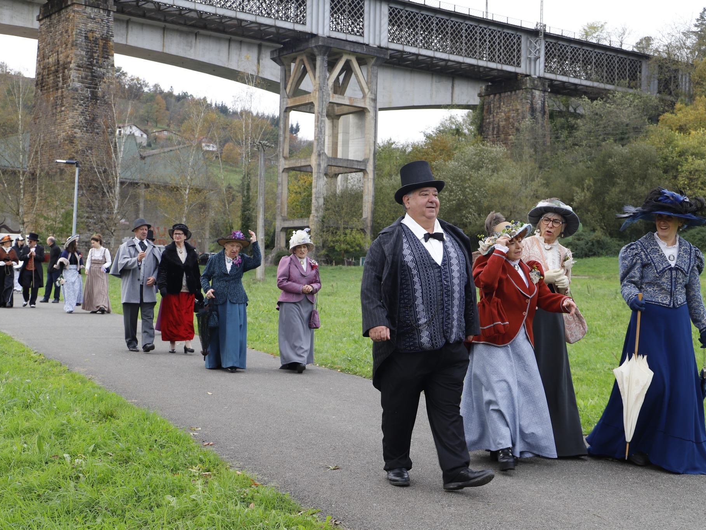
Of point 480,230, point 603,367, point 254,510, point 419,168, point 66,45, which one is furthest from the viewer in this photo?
point 480,230

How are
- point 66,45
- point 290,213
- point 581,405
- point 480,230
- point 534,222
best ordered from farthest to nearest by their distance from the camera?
point 290,213
point 480,230
point 66,45
point 581,405
point 534,222

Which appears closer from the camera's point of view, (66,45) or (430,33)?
(66,45)

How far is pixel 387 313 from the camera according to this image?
541 cm

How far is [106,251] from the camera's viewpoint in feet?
66.0

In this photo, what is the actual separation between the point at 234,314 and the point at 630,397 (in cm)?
616

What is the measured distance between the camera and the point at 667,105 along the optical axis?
53948mm

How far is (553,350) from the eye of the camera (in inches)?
257

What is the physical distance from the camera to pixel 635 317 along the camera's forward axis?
6.39 m

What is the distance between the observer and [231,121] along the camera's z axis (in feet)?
196

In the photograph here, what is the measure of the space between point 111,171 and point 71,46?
725cm

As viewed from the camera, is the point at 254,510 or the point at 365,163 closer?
the point at 254,510

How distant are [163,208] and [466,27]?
26.4 meters

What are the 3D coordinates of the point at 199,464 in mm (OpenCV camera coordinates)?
(-1112, 1442, 5735)

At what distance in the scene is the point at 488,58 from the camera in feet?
157

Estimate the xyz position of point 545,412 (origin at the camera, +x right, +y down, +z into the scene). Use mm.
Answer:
(1463, 1118, 6073)

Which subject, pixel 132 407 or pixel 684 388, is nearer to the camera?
pixel 684 388

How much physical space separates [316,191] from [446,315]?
40.2 m

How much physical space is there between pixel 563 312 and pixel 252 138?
45.5m

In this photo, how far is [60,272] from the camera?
22788 millimetres

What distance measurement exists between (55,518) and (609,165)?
43.8m

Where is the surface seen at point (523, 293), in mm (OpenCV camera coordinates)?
(1328, 220, 6207)

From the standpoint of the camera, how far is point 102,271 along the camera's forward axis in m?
20.3
